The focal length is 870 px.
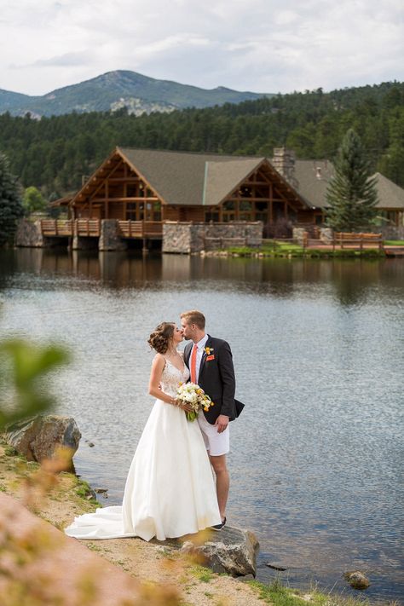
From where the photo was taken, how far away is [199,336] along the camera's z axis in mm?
7875

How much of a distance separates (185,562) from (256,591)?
66 centimetres

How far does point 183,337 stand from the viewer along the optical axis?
7.82 m

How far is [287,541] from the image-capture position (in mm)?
8477

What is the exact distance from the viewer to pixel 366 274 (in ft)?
123

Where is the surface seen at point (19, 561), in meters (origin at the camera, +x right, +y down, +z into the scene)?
(-0.48, 0.68, 2.29)

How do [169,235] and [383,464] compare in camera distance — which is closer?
[383,464]

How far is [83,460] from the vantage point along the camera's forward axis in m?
11.0

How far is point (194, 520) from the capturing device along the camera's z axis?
7684 millimetres

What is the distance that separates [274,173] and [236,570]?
49167mm

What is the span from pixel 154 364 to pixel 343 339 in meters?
13.3

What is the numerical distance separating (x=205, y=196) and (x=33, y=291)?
84.2 feet

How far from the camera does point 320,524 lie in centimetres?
898

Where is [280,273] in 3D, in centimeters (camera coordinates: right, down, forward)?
(345, -131, 3791)

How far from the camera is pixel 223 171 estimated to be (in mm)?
56562

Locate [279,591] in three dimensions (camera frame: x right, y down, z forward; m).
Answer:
(0.62, 2.31, 6.93)

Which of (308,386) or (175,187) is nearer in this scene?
(308,386)

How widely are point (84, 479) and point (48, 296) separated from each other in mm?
19169

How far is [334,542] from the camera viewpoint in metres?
8.48

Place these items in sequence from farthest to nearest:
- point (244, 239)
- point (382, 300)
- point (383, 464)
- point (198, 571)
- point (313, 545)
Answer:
point (244, 239) → point (382, 300) → point (383, 464) → point (313, 545) → point (198, 571)

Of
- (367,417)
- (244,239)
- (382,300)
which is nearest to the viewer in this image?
(367,417)

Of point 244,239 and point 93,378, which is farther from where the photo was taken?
point 244,239

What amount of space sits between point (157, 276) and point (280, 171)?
24764mm
